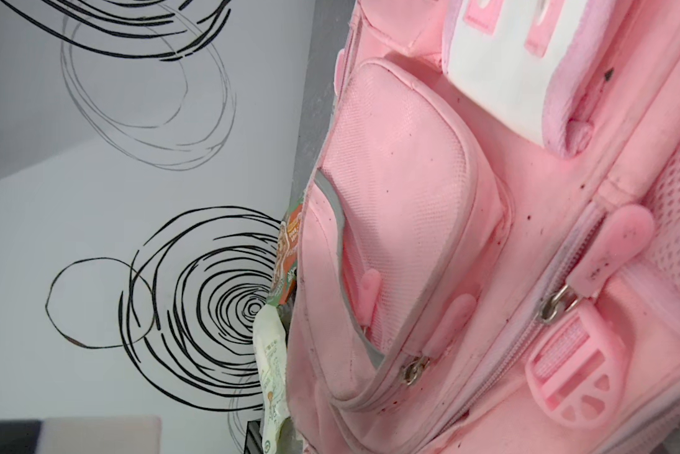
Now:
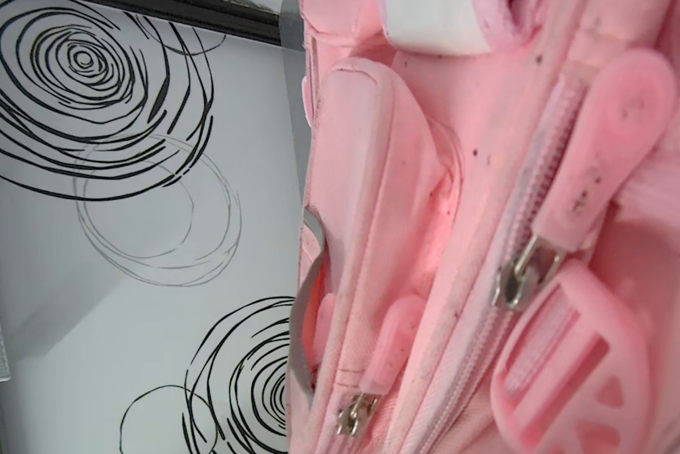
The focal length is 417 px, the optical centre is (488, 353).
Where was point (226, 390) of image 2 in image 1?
[174, 282]
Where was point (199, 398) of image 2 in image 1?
[143, 281]
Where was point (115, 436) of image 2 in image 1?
[43, 292]
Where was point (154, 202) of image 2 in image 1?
[147, 72]
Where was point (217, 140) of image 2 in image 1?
[228, 34]
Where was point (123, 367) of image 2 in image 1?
[70, 226]
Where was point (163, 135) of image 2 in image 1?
[174, 9]
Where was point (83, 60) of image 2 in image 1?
out of view
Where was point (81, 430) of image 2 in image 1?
[7, 273]
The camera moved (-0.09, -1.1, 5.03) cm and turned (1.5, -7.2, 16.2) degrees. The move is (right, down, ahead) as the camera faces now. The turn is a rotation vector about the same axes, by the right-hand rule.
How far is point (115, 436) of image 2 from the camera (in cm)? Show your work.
Same point in image 1: (43, 292)
Lens distortion: small
Without the rotation = (43, 292) rotated by (-1.5, 7.2, -16.2) degrees = (144, 415)
Disparity in x = 144 - 115 = 29 px
Pixels from centre = 144 - 488 = -344 px
Depth = (focal length × move right - pixels from centre × move ahead) / disparity = (417 × (-0.09) - (-344) × 5.03) / 29 = (-37.53 - (-1730.32)) / 29 = 1692.79 / 29 = 58.4 cm
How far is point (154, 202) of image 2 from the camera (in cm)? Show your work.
Same point in image 1: (147, 72)
Lens distortion: small, but non-square pixels can throw off triangulation
Depth by eye ≈ 59.9 cm
